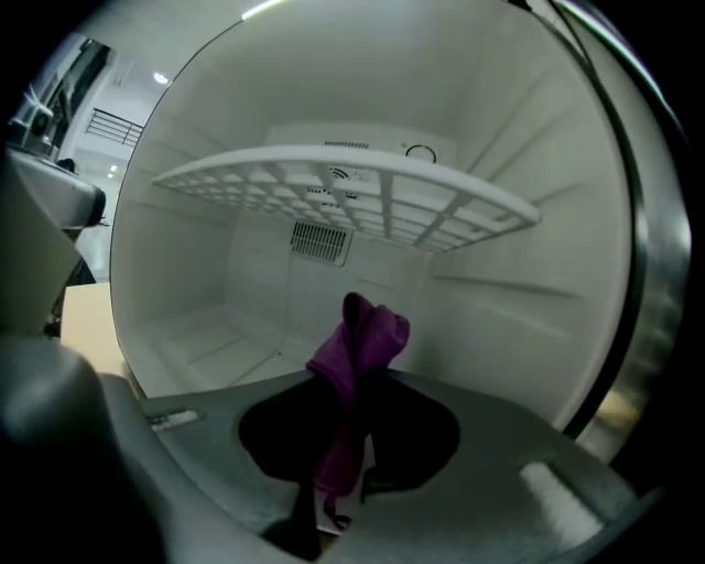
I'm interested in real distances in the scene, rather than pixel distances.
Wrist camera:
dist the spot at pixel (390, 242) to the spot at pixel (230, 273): 28.6 cm
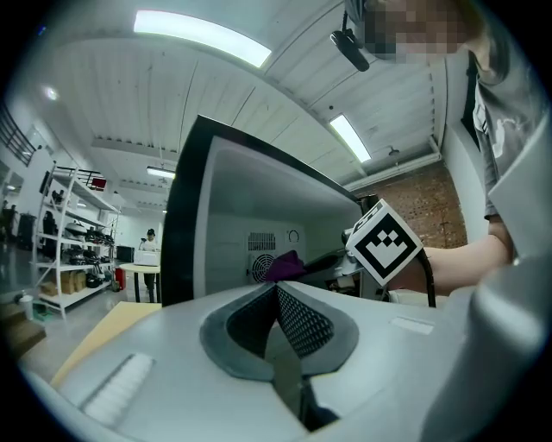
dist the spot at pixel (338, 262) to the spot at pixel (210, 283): 25.8 cm
